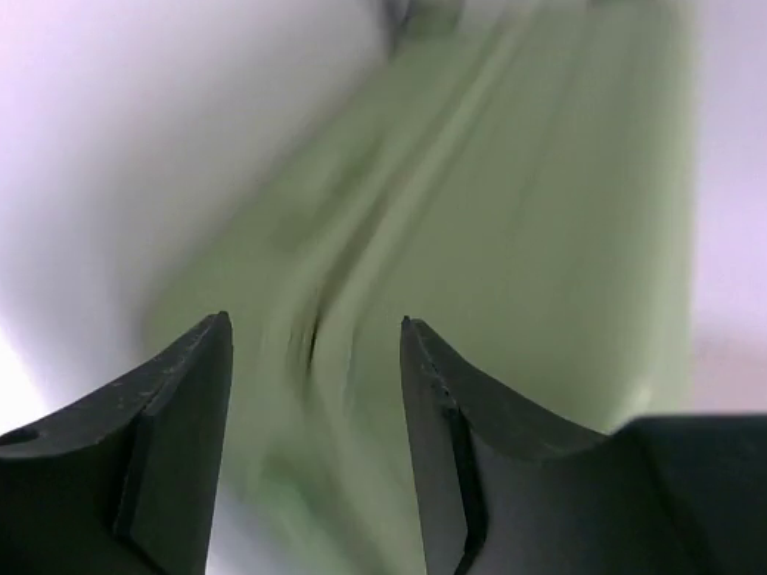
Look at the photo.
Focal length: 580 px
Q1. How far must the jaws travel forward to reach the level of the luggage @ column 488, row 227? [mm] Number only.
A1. 124

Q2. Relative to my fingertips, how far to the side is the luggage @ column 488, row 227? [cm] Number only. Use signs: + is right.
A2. 8.2

